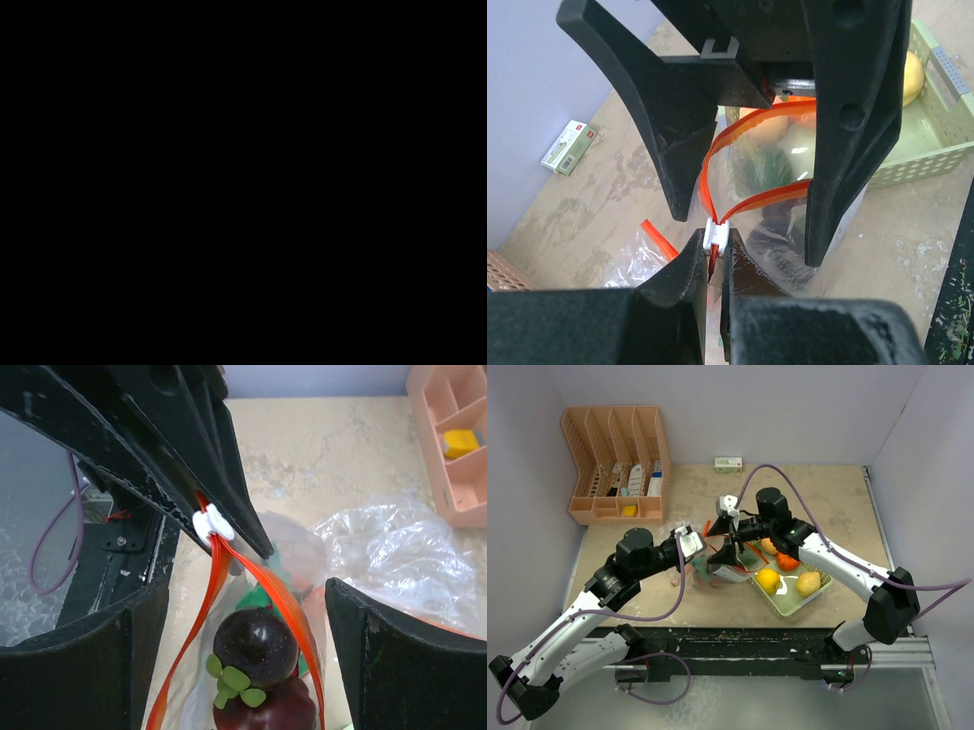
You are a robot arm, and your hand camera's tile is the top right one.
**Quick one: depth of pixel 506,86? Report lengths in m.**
~0.524 m

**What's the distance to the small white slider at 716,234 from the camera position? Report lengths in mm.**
~126 mm

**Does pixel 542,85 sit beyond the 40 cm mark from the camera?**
yes

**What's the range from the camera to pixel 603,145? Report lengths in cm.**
~61.3 cm

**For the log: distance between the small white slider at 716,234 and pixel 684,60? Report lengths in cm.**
~8.9 cm

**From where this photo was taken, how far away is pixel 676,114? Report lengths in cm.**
~15.8 cm

